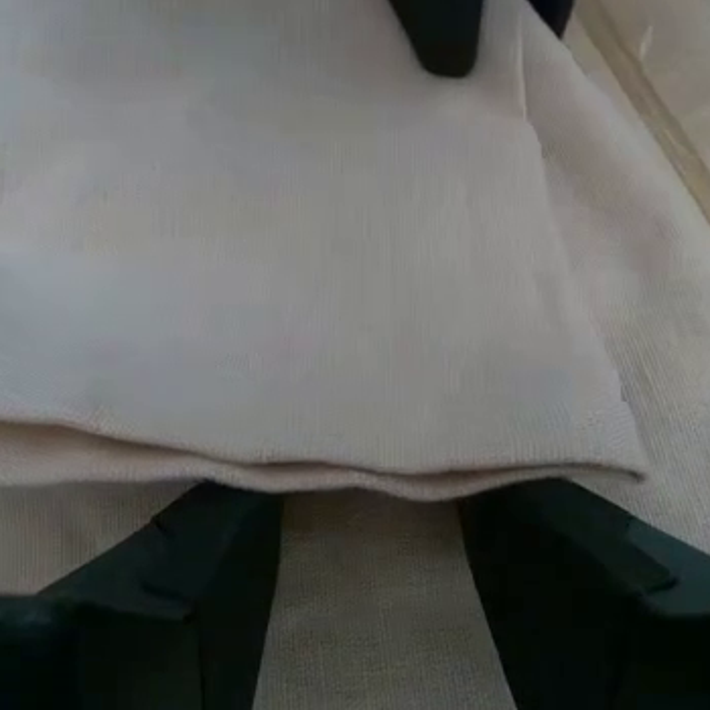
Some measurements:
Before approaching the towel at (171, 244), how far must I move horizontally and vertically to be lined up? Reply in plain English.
4 centimetres left and 3 centimetres up should do it.
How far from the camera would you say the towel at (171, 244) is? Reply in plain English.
Looks like 12 centimetres.
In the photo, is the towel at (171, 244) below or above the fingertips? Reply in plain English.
In the photo, the towel at (171, 244) is above the fingertips.
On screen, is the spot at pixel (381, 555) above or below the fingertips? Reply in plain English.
In the image, the spot at pixel (381, 555) is below the fingertips.
